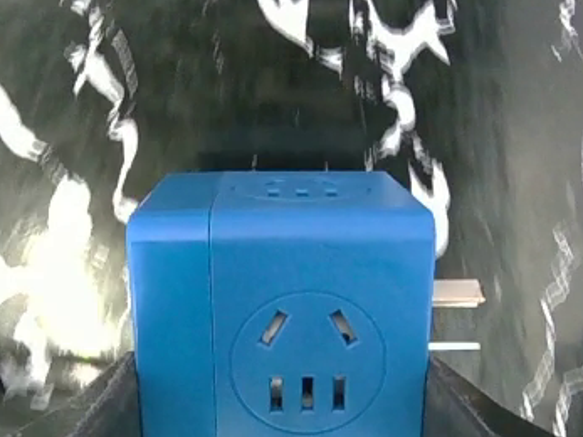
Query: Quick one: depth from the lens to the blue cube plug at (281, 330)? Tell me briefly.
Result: 5.0 in from the camera.
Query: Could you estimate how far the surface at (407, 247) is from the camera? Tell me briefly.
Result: Depth: 4.9 in.
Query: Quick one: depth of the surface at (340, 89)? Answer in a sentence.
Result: It's 7.7 in away.
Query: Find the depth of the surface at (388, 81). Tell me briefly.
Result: Depth: 7.7 in.
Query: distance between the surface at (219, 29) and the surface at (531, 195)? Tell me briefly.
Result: About 4.2 in, straight-line.
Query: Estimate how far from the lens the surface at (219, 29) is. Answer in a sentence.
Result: It's about 7.6 in away.
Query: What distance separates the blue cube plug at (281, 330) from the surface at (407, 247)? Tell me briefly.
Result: 1.1 in or so.
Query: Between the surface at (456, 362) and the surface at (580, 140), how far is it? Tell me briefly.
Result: Estimated: 3.1 in.
